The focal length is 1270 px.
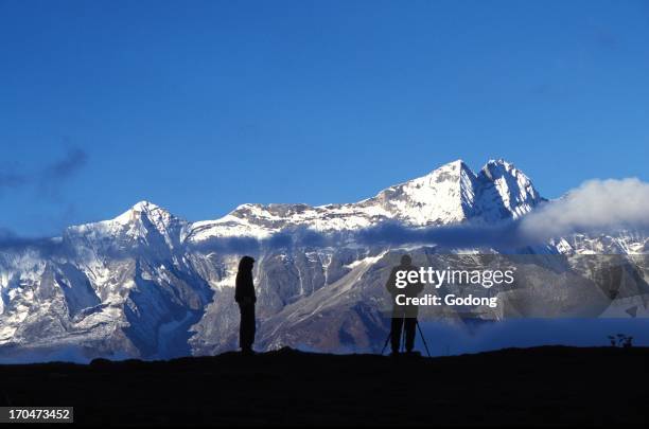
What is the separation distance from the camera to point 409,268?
41.0m

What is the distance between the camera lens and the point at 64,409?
89.0ft

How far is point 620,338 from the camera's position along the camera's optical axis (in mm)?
44219

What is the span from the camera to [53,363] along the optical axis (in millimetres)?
41688

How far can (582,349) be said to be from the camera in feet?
131

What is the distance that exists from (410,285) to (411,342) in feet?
6.01

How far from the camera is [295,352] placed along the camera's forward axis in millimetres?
38688

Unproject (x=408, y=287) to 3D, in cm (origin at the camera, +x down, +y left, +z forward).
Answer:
(234, -270, 4072)

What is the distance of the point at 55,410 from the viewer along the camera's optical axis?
27.0 m

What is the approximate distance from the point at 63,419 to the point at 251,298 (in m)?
14.9

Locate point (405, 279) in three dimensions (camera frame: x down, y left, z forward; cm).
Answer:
(208, -261, 4088)

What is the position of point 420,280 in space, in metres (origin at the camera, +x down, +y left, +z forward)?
(2.15, -3.14, 41.62)

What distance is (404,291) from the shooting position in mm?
40656

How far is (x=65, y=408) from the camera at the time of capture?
27.4 metres

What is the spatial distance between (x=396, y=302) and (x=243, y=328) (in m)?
4.98

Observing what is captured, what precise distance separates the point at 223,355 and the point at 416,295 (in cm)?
663
